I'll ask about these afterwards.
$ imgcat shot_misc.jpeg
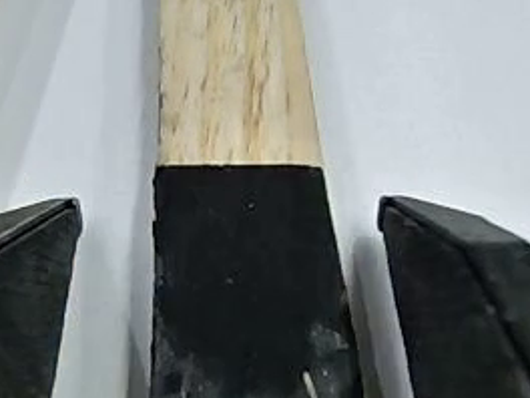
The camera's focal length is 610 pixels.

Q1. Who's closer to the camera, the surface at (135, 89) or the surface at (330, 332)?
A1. surface at (330, 332)

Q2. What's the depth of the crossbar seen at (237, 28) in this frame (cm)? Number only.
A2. 11.4

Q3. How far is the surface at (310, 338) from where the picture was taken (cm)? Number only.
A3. 8.6

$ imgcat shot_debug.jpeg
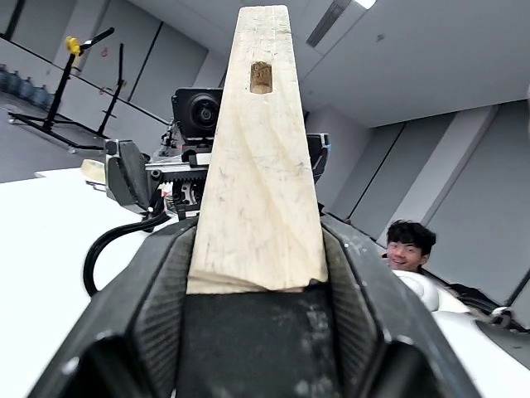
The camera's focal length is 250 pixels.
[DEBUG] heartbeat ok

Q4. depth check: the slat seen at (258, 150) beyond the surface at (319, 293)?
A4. yes

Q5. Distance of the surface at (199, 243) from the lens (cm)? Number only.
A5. 8.0

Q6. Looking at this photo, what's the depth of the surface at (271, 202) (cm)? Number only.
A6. 8.6

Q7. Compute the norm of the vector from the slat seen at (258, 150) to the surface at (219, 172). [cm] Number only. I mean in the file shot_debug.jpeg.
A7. 1.8

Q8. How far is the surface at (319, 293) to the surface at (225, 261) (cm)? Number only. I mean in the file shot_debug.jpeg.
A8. 2.9

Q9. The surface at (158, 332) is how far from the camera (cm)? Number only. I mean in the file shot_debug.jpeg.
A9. 5.9

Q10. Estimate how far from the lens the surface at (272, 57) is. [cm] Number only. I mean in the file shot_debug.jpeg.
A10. 12.2

